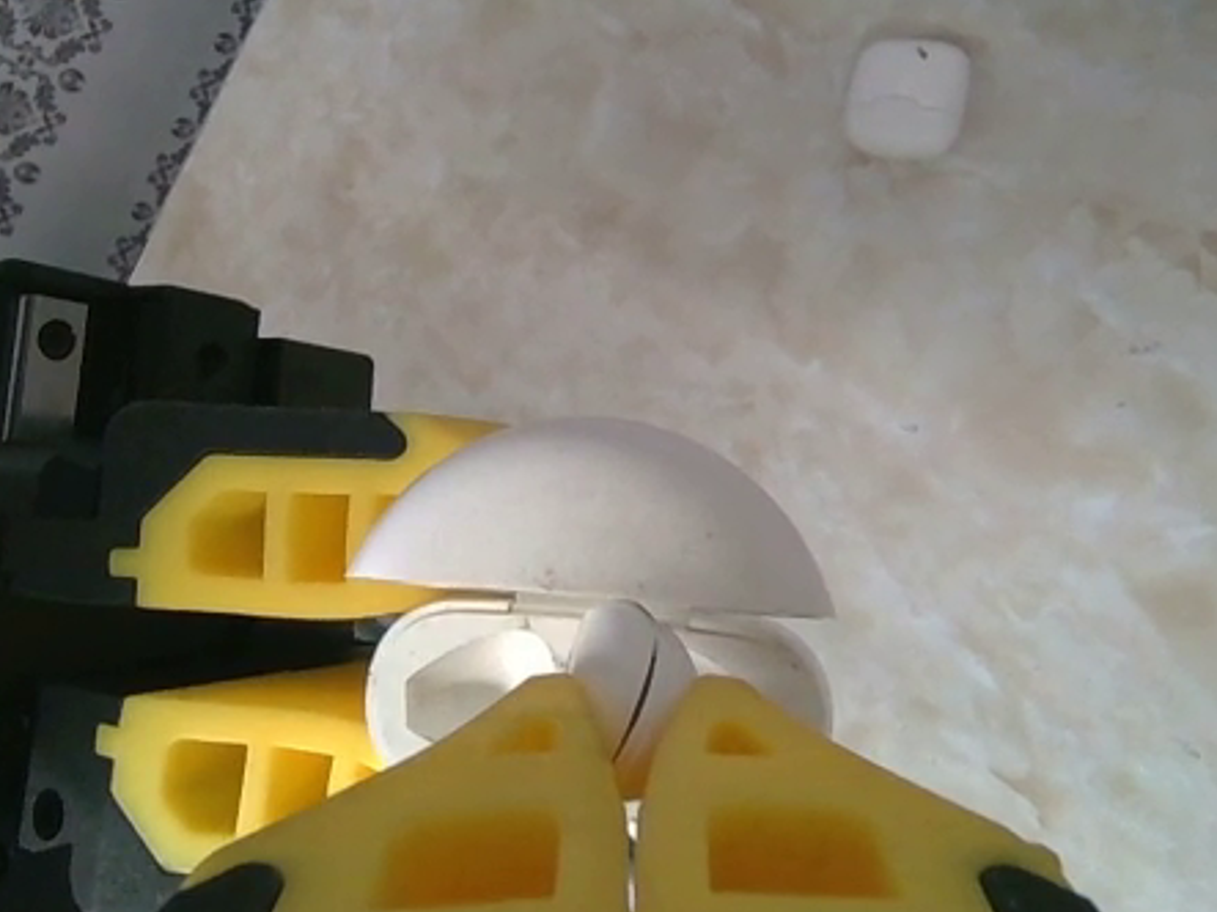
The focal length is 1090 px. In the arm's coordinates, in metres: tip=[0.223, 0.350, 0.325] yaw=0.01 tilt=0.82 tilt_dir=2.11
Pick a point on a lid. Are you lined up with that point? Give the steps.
Lid: at (578, 506)
Where the gripper would land, going straight down: (1071, 630)
Offset right in the picture: about -0.008 m
Offset up in the picture: about 0.021 m
Picture right, in the arm's axes = (cos(yaw), sin(yaw)) = (cos(0.01), sin(0.01)) = (1.000, 0.010)
Picture up, in the arm's axes = (-sin(yaw), cos(yaw)) = (-0.010, 1.000)
Move = offset right * picture right + offset up * picture up = -0.008 * (1.000, 0.010) + 0.021 * (-0.010, 1.000) = (-0.008, 0.021) m
Target = tip + move = (0.223, 0.350) + (-0.008, 0.021) = (0.215, 0.371) m
Length of the move = sqrt((-0.008)^2 + 0.021^2) = 0.022 m
Lined up (within 0.02 m)? 0.022 >= 0.02, so no
